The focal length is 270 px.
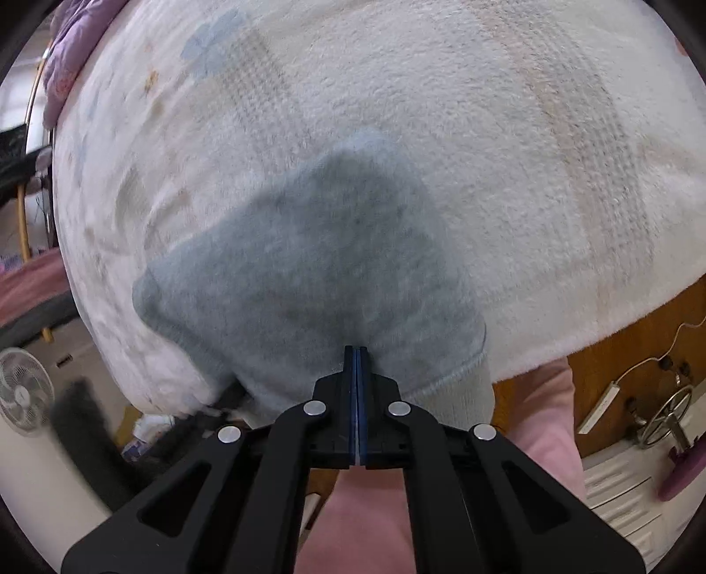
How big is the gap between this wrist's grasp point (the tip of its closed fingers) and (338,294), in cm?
3.5

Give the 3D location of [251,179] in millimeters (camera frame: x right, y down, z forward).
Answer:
(-75, -80, 178)

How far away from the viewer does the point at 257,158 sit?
171 mm

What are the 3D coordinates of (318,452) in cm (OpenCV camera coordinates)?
(-1.1, 4.9, 7.0)

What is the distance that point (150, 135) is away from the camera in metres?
0.208

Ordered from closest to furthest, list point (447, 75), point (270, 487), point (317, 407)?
1. point (270, 487)
2. point (317, 407)
3. point (447, 75)

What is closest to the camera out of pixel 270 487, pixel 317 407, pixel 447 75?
pixel 270 487

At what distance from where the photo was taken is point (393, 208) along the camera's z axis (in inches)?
4.93

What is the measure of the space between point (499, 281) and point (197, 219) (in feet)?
0.796

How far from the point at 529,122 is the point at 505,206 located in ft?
0.191

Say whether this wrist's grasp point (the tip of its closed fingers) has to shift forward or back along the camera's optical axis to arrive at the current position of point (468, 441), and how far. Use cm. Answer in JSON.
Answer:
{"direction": "back", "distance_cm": 6.0}

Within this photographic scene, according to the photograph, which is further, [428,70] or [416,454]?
[428,70]

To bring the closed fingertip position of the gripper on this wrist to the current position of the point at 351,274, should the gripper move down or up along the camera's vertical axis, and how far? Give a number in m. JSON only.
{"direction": "up", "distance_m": 0.044}

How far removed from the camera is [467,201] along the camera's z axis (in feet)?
0.473

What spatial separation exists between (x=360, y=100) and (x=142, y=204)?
268 mm

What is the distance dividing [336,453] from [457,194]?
0.143 metres

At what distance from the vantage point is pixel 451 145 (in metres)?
0.138

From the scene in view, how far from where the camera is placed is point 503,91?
0.113m

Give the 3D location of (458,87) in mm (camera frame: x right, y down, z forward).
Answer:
(64, -122, 123)

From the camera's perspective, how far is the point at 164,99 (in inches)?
7.39

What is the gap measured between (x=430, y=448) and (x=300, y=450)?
0.036 meters

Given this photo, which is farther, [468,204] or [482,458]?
[468,204]

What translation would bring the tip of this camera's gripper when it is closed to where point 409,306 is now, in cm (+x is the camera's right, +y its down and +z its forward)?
(2.6, -2.8, 0.2)

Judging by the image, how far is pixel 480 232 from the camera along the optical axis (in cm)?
14.7

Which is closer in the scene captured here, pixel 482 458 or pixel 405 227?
pixel 482 458

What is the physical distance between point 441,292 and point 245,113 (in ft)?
0.610

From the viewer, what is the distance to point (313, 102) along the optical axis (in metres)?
0.146
